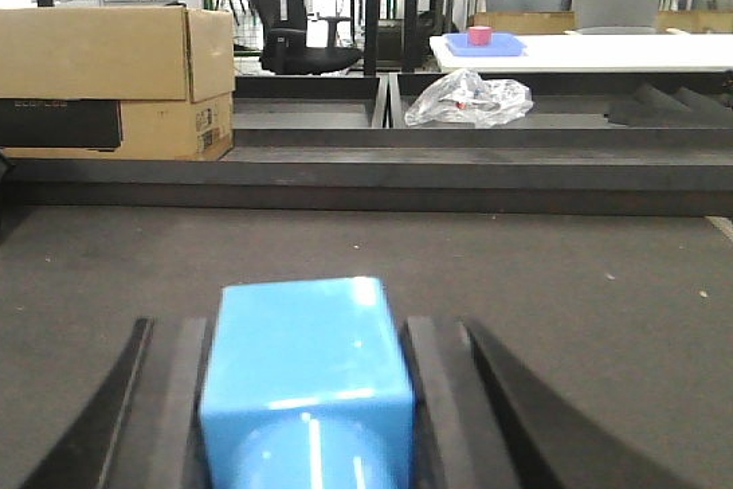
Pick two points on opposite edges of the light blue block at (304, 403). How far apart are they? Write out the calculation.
Actual span ≈ 2.8 cm
Endpoints: (200, 403), (414, 403)
Span in the image = 414 - 200 = 214 px
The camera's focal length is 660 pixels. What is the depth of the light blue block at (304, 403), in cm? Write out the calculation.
Distance from the camera = focal length · actual span / span in the image = 660 · 2.8 / 214 = 8.6 cm
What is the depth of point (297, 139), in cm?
120.7
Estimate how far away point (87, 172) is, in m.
0.98
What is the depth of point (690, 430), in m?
0.54
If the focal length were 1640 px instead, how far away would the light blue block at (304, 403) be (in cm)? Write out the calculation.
Distance from the camera = focal length · actual span / span in the image = 1640 · 2.8 / 214 = 21.5 cm
